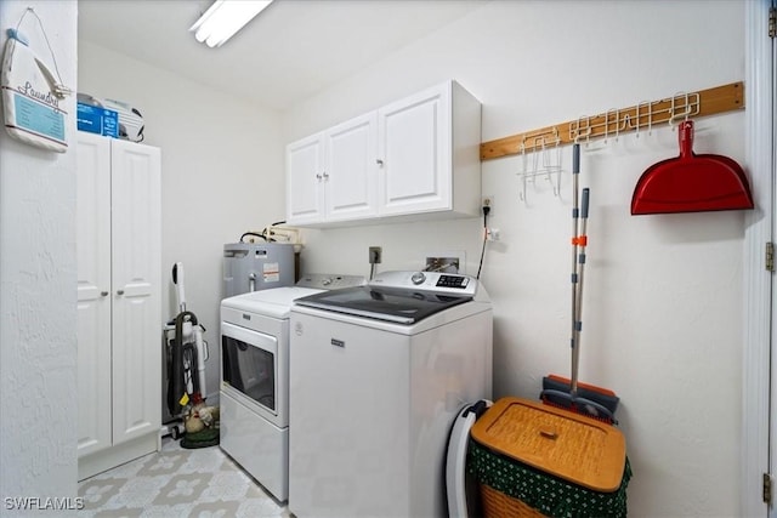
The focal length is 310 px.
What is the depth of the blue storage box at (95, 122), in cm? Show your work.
Edges: (76, 116), (119, 124)
Real size ≈ 26.1 cm
Size in the image = √((119 − 76)² + (124 − 116)²) = 44 px
Distance from the camera = focal length × real size ÷ size in the image = 310 × 26.1 ÷ 44 = 183.9 cm
